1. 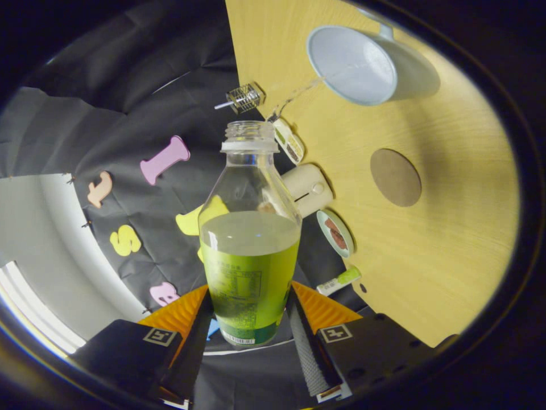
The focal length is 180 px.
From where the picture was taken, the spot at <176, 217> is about 0.817 m away.
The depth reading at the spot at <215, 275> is 0.097 m.
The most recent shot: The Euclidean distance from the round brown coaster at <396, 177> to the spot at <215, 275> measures 0.303 m.
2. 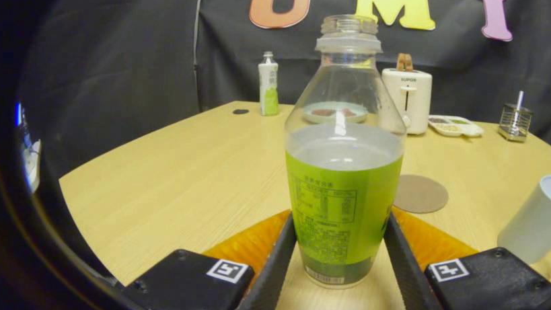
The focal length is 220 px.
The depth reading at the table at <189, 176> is 0.321 m.
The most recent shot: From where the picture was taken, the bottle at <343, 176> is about 0.088 m away.
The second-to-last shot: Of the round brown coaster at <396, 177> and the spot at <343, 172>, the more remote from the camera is the spot at <343, 172>.
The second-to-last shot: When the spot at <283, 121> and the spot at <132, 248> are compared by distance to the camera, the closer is the spot at <283, 121>.
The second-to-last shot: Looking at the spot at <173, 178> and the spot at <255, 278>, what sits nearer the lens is the spot at <255, 278>.
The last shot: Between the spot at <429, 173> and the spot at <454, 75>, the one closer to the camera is the spot at <429, 173>.
